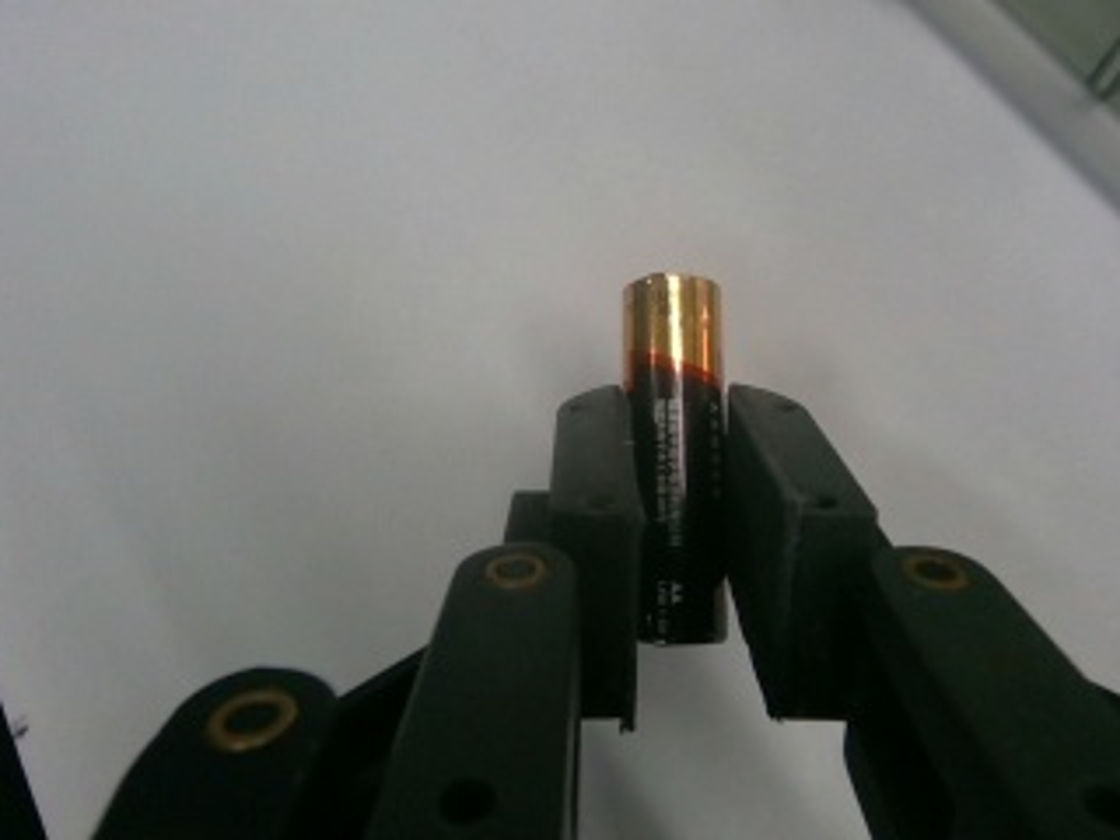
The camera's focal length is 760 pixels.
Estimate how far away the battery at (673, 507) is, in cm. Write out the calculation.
Physical size ~ 5.0 cm
Endpoints: (673, 274), (673, 642)
Size in pixels = 642 - 274 = 368 px
Depth = focal length * physical size / size in pixels = 760 * 5.0 / 368 = 10.3 cm
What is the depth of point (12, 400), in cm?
15.6
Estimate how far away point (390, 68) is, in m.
0.17
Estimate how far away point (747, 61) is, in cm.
16.4
